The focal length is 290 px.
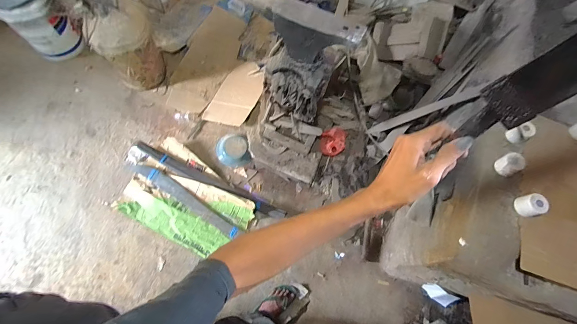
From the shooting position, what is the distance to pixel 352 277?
1483 mm

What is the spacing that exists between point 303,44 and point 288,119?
51.8cm

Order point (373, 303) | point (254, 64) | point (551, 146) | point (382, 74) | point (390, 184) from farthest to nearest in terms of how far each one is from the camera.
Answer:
1. point (254, 64)
2. point (382, 74)
3. point (373, 303)
4. point (551, 146)
5. point (390, 184)

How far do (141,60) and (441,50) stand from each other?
1.620 metres

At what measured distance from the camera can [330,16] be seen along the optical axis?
1.041 metres

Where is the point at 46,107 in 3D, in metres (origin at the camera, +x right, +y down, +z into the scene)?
(-1.496, -0.333, 1.781)

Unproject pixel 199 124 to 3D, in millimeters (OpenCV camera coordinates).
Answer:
(-544, -230, 1768)

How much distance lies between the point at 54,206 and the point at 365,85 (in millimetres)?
1829

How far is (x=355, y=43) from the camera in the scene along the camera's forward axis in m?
0.995

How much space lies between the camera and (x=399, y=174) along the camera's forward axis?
1.131 ft

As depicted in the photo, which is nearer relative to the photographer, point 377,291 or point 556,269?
point 556,269

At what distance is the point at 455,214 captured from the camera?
1.017 m

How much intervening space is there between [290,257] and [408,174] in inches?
7.12

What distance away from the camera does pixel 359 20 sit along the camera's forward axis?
78.55 inches

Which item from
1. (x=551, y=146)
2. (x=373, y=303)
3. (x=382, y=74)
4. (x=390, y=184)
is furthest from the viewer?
(x=382, y=74)

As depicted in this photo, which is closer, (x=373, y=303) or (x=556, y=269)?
(x=556, y=269)

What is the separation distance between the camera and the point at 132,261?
1452 millimetres

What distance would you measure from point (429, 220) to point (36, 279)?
73.08 inches

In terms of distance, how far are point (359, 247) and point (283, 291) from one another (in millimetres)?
460

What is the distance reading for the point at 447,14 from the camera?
1.564 m

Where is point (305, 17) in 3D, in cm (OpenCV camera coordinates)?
(6.2, -51.2, 103.6)

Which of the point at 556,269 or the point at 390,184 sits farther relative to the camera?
the point at 556,269

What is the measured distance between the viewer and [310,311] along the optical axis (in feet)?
4.625
